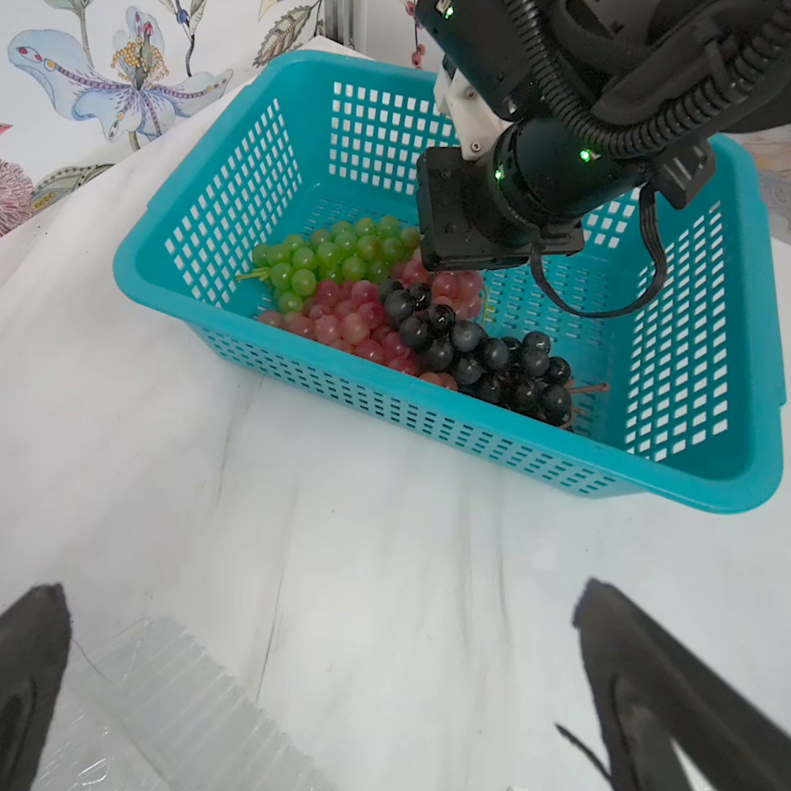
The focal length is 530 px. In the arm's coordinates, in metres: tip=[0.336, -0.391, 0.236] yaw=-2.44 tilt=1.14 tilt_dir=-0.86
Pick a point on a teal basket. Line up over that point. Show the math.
Teal basket: pixel (308, 156)
Spot straight below the gripper: (337, 713)
Error right in the image ≈ -0.019 m
Error up in the image ≈ 0.380 m
Image right, in the arm's axes = (cos(yaw), sin(yaw)) = (cos(-2.44), sin(-2.44)) = (-0.764, -0.645)
Image up, in the arm's axes = (-sin(yaw), cos(yaw)) = (0.645, -0.764)
Move = error right × image right + error up × image up = -0.019 × (-0.764, -0.645) + 0.380 × (0.645, -0.764) = (0.260, -0.278) m
Goal = tip + move = (0.336, -0.391) + (0.260, -0.278) = (0.596, -0.669) m
Distance to move = √(0.260² + (-0.278)²) = 0.381 m
Already lined up (within 0.02 m)? 0.381 ≥ 0.02, so no
